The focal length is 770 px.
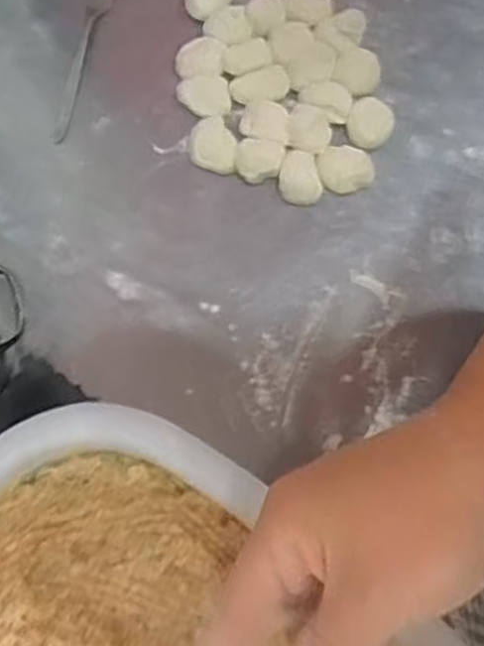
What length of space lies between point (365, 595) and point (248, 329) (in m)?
0.292

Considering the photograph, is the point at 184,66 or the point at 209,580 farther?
the point at 184,66

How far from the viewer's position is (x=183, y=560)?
365 mm

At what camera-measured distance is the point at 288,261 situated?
0.541 meters

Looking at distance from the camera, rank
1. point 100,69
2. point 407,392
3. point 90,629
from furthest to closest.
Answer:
point 100,69
point 407,392
point 90,629

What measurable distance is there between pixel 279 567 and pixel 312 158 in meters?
0.346

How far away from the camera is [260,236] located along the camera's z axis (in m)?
0.547

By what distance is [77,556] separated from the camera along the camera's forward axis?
379mm

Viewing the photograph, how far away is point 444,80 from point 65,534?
418mm

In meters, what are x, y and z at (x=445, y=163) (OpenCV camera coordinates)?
(0.148, -0.117, 0.557)

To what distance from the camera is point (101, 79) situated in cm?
57.3

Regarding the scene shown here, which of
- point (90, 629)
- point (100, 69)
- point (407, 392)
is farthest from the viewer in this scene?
point (100, 69)

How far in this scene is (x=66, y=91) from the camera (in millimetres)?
568

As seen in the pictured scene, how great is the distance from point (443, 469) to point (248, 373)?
0.270 m

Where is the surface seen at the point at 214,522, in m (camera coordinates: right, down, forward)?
(-0.013, 0.096, 0.379)

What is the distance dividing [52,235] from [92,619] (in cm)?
27.3

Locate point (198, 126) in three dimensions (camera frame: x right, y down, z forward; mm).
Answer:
(-32, -144, 557)

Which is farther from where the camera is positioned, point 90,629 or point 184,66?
point 184,66

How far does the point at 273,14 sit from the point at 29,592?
1.401ft

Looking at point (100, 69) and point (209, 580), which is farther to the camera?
point (100, 69)

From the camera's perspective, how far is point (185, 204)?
1.823 feet

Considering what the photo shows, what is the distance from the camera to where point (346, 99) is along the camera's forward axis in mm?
552

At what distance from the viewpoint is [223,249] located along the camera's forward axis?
0.545 m
